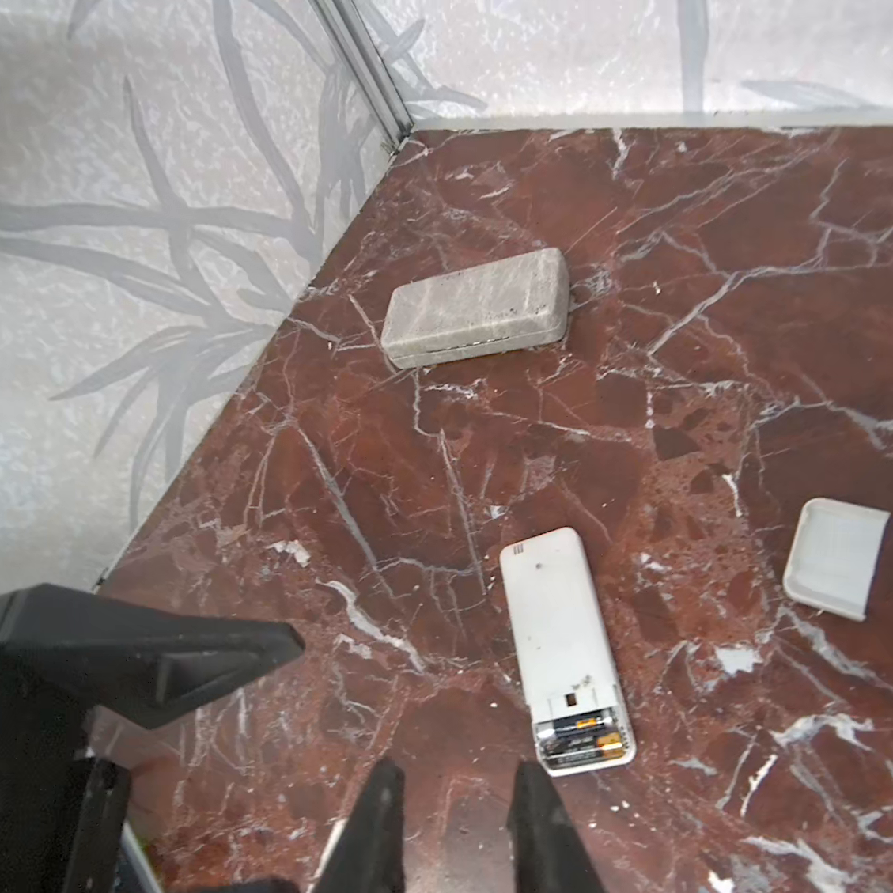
the white remote control grip opening: 54 mm
length estimate for the loose white battery cover: 57 mm
